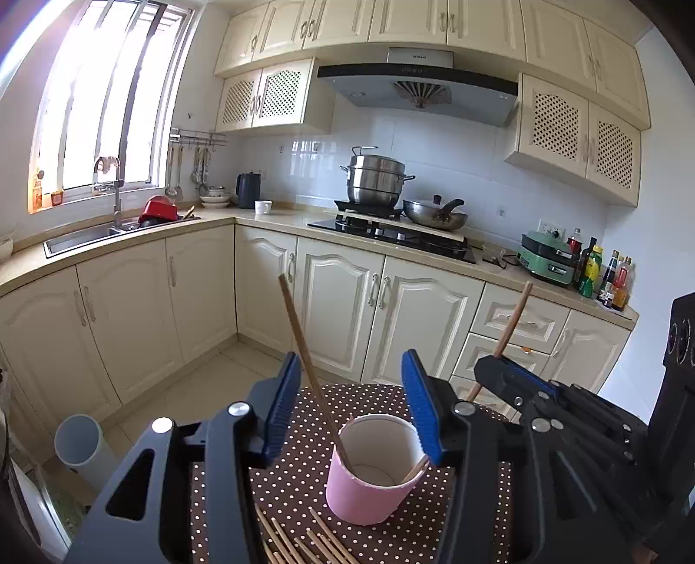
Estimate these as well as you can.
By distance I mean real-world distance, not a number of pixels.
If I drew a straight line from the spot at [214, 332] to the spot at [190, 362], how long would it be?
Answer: roughly 231 mm
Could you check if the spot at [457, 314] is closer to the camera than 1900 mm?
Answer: yes
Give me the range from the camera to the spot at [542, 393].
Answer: Around 101 mm.
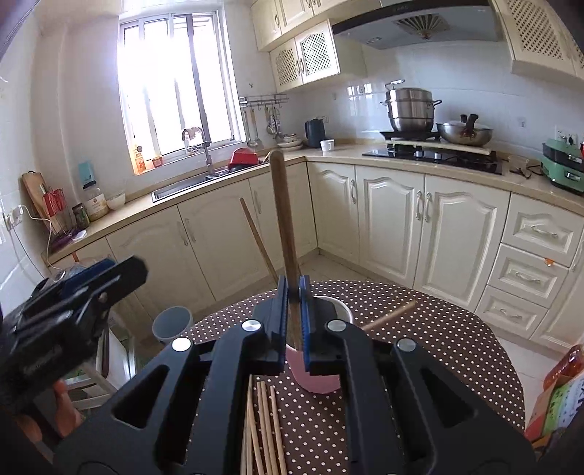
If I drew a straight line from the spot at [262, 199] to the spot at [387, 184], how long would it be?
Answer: roughly 719 mm
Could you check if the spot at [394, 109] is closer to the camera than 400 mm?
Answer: no
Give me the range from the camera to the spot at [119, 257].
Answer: Around 886 mm.
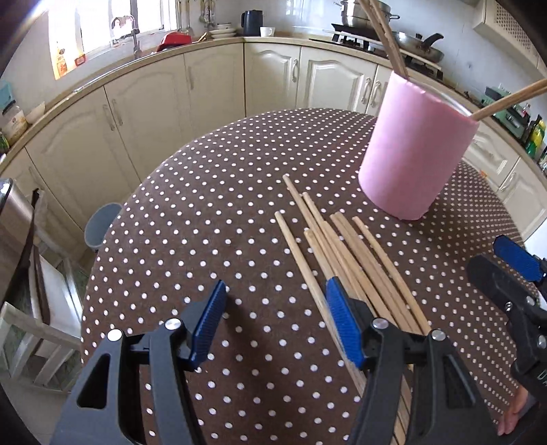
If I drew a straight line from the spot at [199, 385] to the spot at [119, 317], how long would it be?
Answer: roughly 72 mm
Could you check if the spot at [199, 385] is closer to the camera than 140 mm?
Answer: yes
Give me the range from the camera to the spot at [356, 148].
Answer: Around 225 mm.
